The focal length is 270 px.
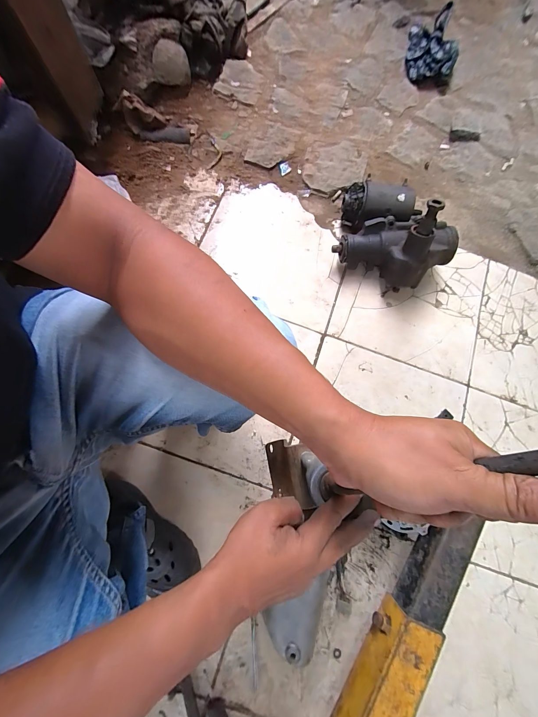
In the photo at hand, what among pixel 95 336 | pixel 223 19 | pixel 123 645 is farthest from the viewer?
pixel 223 19

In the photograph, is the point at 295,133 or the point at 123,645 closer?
the point at 123,645

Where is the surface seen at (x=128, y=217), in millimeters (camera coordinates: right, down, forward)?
(-99, -100, 191)

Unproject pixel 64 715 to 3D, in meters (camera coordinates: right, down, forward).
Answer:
(-0.125, 0.217, 0.168)

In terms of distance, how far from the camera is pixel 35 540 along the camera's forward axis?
0.279m

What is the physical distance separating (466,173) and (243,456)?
3.265 ft

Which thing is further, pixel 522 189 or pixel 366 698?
pixel 522 189

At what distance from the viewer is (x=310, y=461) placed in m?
0.318

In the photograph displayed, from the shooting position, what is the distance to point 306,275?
2.430 feet

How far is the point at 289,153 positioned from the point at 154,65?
39.7cm

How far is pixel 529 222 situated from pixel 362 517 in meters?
0.935

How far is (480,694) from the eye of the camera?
0.548 m

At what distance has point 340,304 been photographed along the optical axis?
724mm

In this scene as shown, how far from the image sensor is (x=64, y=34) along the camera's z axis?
0.544 m

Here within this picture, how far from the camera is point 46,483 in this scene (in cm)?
27.8

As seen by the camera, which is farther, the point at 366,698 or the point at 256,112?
the point at 256,112

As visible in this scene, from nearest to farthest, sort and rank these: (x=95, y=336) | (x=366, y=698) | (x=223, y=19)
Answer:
(x=95, y=336) < (x=366, y=698) < (x=223, y=19)

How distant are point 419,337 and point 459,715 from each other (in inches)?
30.65

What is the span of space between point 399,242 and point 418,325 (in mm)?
221

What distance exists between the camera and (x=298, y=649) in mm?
492

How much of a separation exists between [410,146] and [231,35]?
0.578m

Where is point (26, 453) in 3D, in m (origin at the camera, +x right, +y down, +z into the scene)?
(-0.252, 0.098, 0.285)

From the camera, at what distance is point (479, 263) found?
74.5cm
